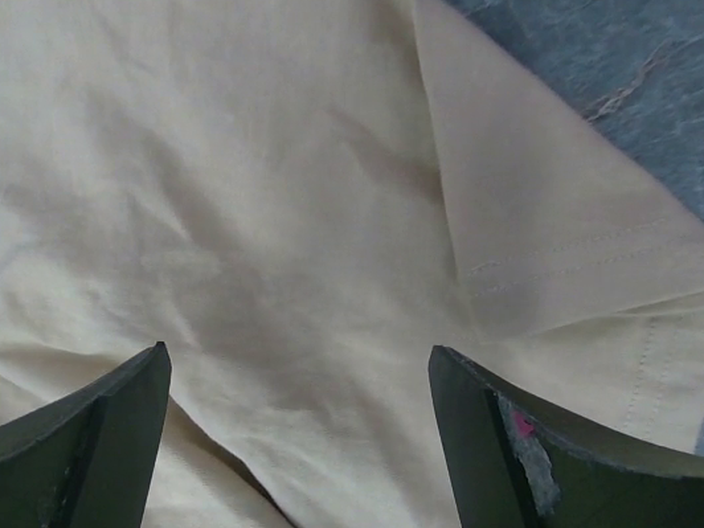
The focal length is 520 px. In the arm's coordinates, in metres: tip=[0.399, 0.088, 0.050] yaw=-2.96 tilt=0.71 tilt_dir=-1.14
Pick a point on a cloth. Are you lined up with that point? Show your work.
Cloth: at (289, 175)
Going straight down, the gripper lands at: (319, 330)
Offset right in the image ≈ -0.009 m
Offset up in the image ≈ 0.054 m
Image right, in the arm's axes = (cos(yaw), sin(yaw)) = (cos(-2.96), sin(-2.96)) = (-0.984, -0.181)
Image up, in the arm's axes = (-sin(yaw), cos(yaw)) = (0.181, -0.984)
Move = offset right × image right + offset up × image up = -0.009 × (-0.984, -0.181) + 0.054 × (0.181, -0.984) = (0.019, -0.052) m
Goal = tip + move = (0.399, 0.088) + (0.019, -0.052) = (0.418, 0.036) m
Distance to move = √(0.019² + (-0.052)²) = 0.055 m
Lined up (within 0.02 m)? 0.055 ≥ 0.02, so no
